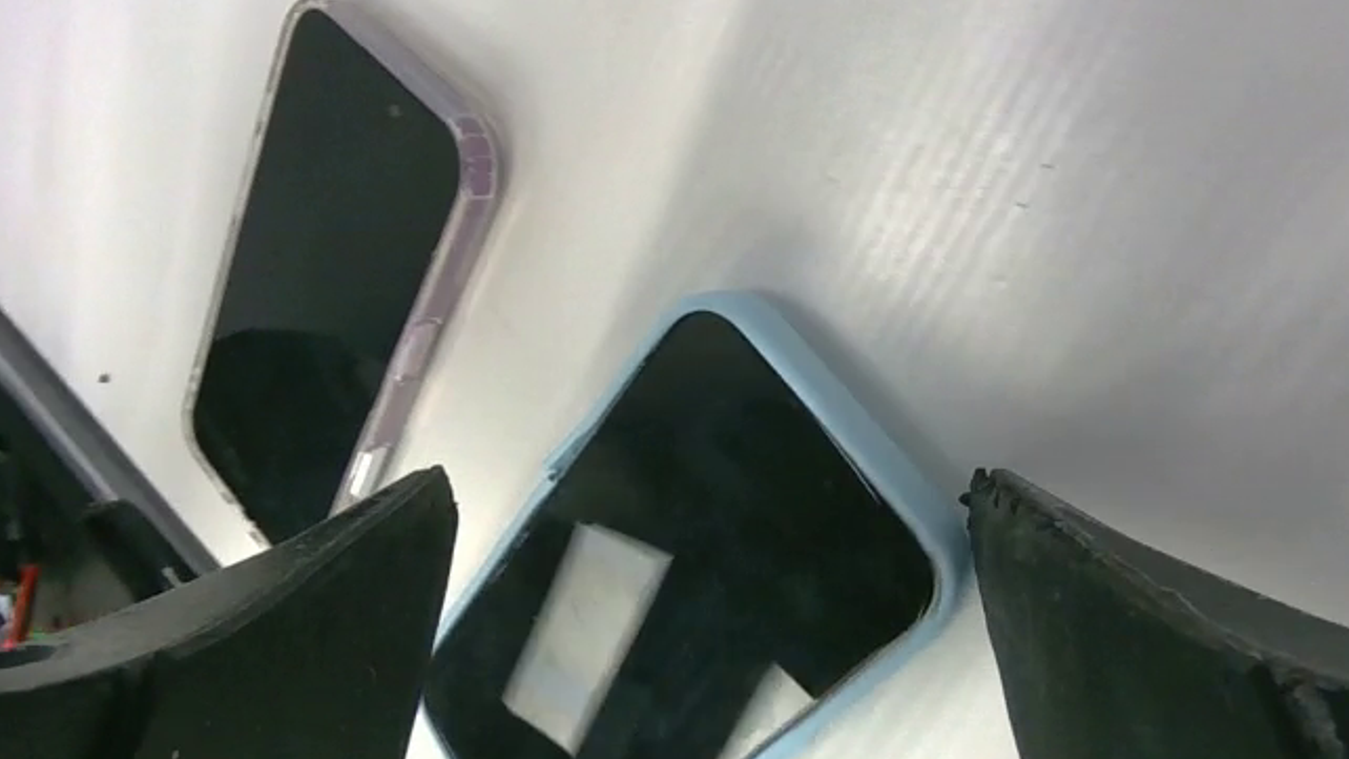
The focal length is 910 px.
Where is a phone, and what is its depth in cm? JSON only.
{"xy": [719, 577], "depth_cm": 17.9}
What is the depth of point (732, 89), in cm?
16.9
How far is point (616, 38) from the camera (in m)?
0.181
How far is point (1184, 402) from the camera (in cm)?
13.7
